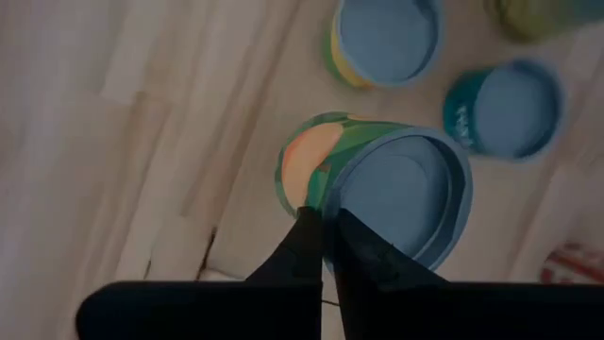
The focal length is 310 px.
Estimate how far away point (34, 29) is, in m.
0.212
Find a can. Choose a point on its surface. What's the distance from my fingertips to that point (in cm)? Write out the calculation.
Where the fingertips would meet: pixel (332, 226), depth ≈ 11.0 cm
Can: pixel (504, 105), depth ≈ 20.1 cm
Ahead = object depth − fingertip depth = 20.1 − 11.0 = 9.1 cm
Right of the fingertips ≈ 12.3 cm
Down from the fingertips ≈ -6.4 cm
Distance = √(ahead² + right² + down²) = √(9.1² + 12.3² + (-6.4)²) = 16.6 cm
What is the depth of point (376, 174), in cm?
11.1
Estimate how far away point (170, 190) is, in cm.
24.0
